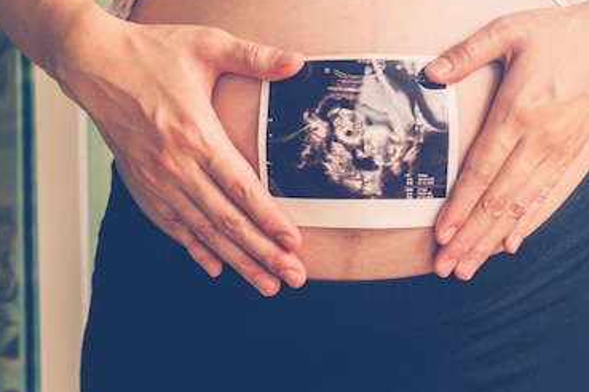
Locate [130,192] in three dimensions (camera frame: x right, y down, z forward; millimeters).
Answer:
(-127, -3, 821)

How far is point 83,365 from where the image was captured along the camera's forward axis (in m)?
0.84

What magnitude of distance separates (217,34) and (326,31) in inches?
3.1

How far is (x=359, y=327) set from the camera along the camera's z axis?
0.72 m

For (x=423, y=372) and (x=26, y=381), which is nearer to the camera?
(x=423, y=372)

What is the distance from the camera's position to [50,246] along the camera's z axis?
5.78 ft

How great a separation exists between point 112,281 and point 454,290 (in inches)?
10.2

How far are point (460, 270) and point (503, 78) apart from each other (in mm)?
137

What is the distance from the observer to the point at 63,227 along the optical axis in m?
1.76

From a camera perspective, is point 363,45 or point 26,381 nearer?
point 363,45

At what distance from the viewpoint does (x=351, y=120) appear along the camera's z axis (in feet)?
2.30

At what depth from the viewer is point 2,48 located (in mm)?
1767

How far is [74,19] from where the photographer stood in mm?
771

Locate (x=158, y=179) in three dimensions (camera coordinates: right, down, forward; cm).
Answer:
(-10, -1, 75)

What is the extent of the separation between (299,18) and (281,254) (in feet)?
0.57

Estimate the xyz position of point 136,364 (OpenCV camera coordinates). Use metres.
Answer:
(-0.11, 0.12, 0.78)

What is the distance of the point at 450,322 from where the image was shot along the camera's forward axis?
0.72 m

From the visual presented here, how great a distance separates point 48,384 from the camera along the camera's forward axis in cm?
178

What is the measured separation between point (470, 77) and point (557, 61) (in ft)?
0.20

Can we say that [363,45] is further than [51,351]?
No

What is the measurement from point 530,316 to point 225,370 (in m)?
0.22
